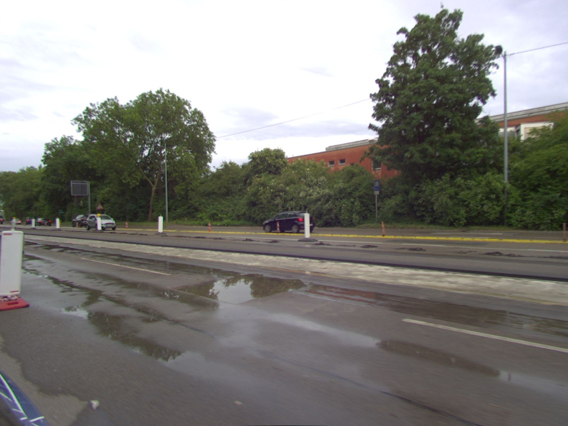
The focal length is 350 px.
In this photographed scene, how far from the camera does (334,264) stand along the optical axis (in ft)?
31.5

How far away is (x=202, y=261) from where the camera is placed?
1111 centimetres

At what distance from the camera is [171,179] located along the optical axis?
4671 cm

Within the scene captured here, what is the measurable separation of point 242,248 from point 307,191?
712 inches

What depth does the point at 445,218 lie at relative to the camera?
2186cm

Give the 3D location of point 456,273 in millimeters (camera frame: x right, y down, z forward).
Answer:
(3764, 1289, 7672)

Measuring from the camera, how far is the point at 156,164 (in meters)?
51.5

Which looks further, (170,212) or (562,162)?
(170,212)

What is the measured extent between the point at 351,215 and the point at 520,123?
43.7 feet

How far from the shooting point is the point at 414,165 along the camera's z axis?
22.4 metres

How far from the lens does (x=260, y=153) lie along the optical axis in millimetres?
38103

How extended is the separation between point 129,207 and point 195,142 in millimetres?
14484

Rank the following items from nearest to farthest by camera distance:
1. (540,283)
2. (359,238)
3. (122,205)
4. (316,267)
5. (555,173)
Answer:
(540,283), (316,267), (359,238), (555,173), (122,205)

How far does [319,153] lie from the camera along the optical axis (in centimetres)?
4008

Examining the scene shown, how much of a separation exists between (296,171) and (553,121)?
2037 cm

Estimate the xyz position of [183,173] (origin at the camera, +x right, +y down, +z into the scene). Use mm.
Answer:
(-12536, -4775, 44487)

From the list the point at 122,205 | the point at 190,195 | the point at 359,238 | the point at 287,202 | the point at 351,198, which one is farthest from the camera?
the point at 122,205

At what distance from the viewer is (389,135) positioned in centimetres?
2429

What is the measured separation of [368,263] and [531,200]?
1498 cm

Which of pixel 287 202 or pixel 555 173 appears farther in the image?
pixel 287 202

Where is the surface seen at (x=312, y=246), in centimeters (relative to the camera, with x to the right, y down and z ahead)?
(111, 125, 1363)

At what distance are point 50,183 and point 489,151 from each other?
273 feet

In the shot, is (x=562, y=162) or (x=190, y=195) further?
(x=190, y=195)
